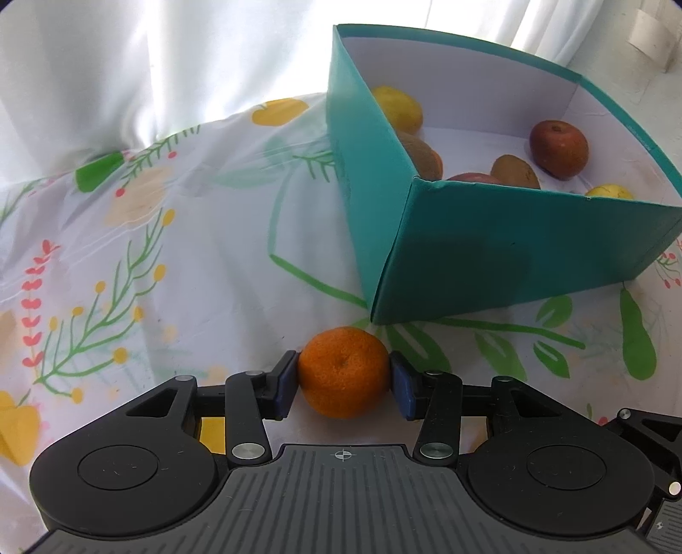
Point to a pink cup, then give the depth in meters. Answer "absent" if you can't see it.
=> absent
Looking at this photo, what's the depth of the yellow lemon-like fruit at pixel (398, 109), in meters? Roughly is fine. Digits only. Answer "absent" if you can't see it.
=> 0.22
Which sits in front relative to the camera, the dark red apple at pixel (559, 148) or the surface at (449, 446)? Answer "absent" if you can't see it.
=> surface at (449, 446)
